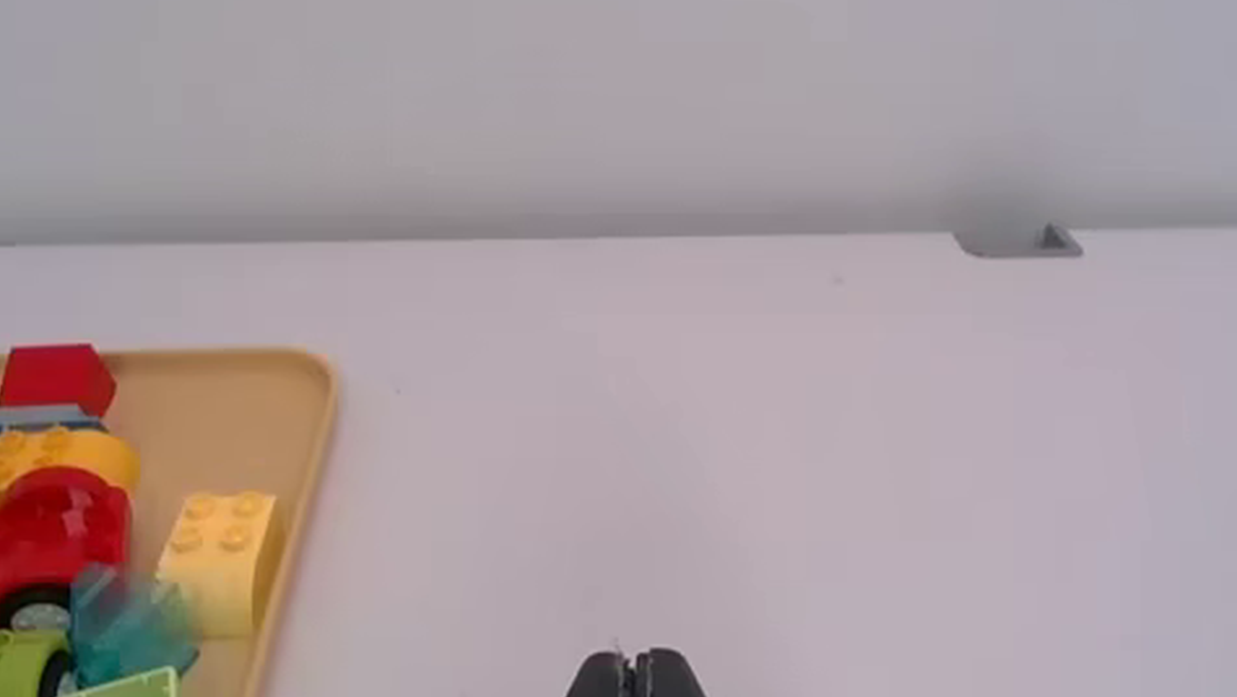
**Question:** Does moving the wooden tray at column 214, row 396 to the image centre require decreasing its x-coordinate?
[A] yes [B] no
**Answer:** [B] no

**Question:** Does the right side of the frame lie nearer to the pale yellow block at column 222, row 563 than the left side does?
[A] no [B] yes
**Answer:** [A] no

**Question:** Would a gripper starting at the left edge of the image have more or less risk of hitting the wooden tray at column 214, row 396 than one at the right edge?
[A] more [B] less
**Answer:** [A] more

